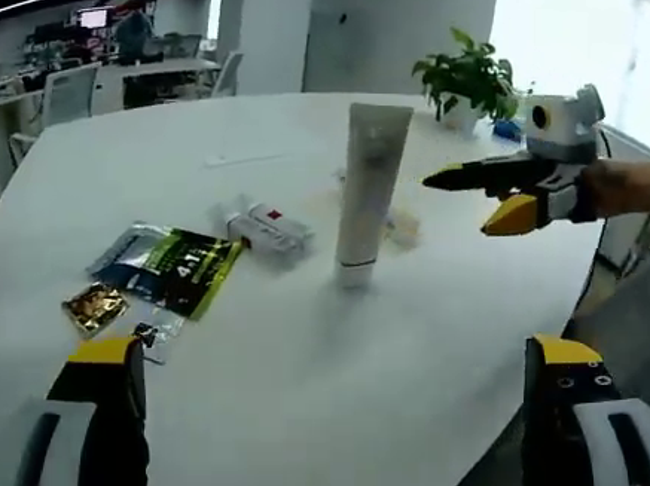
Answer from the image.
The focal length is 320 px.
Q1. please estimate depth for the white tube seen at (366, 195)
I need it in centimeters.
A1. 27 centimeters

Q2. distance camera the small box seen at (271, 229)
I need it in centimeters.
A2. 35 centimeters

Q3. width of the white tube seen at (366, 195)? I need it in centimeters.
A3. 4 centimeters

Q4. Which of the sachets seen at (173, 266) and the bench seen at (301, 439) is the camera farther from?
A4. the sachets

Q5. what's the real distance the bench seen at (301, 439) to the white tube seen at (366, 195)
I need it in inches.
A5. 8 inches

